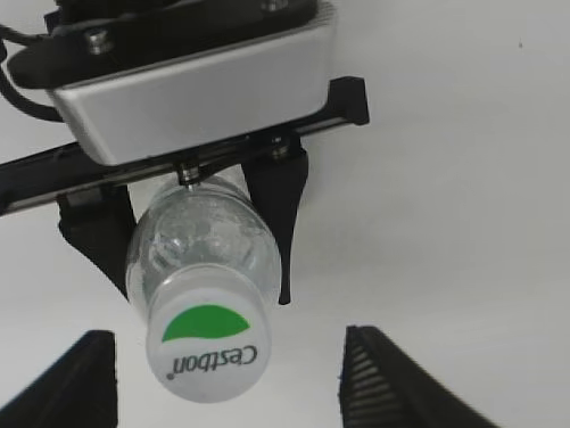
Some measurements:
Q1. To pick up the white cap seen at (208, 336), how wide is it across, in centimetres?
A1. approx. 3.1 cm

